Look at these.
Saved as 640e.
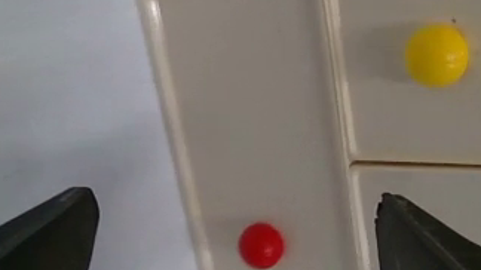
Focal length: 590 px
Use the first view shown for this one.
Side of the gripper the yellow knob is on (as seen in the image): right
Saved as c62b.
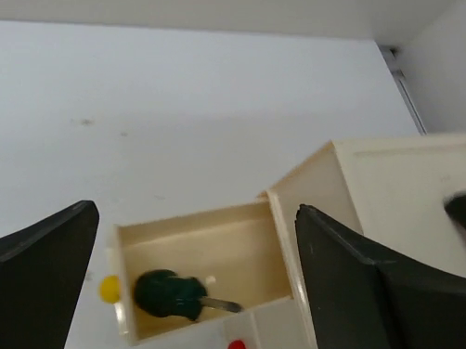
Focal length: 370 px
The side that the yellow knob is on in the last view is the left.
